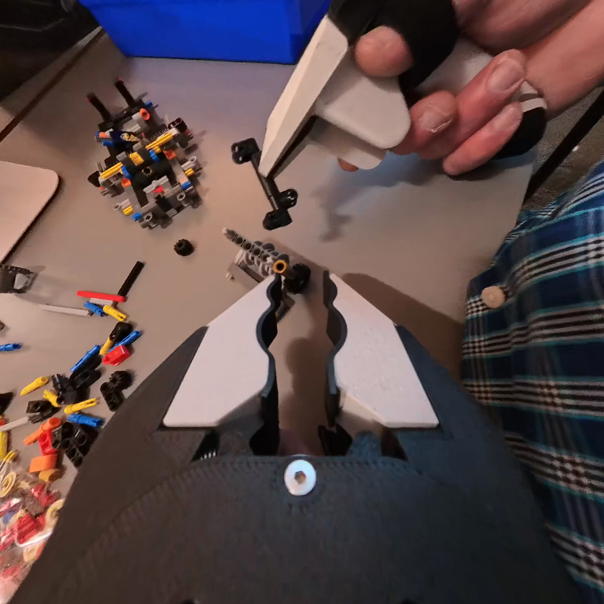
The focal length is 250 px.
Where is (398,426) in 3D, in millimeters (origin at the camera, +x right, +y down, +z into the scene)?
(24, 30, 62)

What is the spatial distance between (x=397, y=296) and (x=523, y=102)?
12.0cm

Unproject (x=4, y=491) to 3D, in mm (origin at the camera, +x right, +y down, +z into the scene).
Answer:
(-183, 117, 156)

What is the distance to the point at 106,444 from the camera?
5.8 centimetres

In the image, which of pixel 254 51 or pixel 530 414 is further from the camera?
pixel 254 51

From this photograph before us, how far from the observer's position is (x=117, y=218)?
23.7cm

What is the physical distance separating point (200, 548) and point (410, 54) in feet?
0.568

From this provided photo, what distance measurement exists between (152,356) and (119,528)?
0.156 m

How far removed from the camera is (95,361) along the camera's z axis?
0.184 metres

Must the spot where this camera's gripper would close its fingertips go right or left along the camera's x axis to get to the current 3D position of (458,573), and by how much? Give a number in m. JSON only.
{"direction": "right", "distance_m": 0.024}

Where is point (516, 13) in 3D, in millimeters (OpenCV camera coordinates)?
(94, -127, 111)

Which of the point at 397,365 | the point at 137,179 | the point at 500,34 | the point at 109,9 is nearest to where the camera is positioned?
the point at 397,365

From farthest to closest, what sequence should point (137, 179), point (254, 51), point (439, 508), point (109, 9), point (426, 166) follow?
point (109, 9), point (254, 51), point (137, 179), point (426, 166), point (439, 508)

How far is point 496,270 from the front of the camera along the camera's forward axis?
12.4cm

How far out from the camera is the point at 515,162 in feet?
0.574

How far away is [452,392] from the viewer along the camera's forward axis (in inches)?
2.74

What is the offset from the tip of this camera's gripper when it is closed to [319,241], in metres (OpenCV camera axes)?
(0.012, -0.029, 0.034)

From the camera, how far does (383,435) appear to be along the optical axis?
6.2cm

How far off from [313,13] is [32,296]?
14.34 inches

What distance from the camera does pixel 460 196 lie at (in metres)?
0.175

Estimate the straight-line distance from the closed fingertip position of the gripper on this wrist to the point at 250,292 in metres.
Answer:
0.046

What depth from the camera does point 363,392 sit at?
0.230 feet

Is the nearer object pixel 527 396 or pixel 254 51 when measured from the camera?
pixel 527 396

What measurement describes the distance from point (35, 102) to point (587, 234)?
1.943 feet

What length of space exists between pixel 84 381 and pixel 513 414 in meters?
0.246

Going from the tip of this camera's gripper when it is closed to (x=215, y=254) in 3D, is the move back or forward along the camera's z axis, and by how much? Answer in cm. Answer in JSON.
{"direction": "forward", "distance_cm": 4.8}

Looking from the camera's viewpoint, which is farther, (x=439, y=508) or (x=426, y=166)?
(x=426, y=166)
